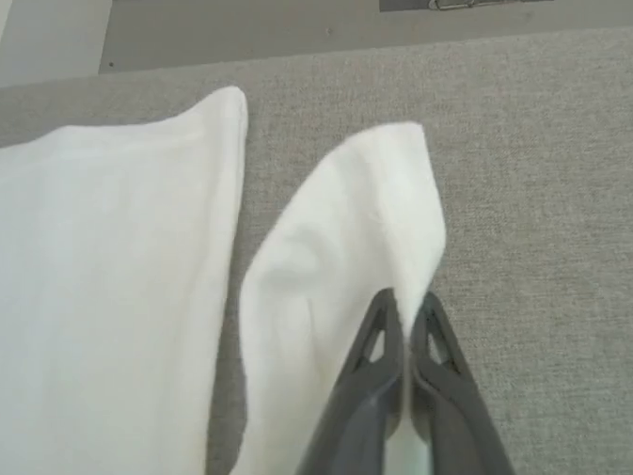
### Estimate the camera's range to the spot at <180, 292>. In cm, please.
16.1

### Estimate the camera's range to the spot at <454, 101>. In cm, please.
17.8

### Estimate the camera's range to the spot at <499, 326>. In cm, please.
13.7

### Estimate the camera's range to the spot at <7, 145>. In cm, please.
21.2

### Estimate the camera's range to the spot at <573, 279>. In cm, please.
13.8

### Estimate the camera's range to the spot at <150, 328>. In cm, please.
15.8

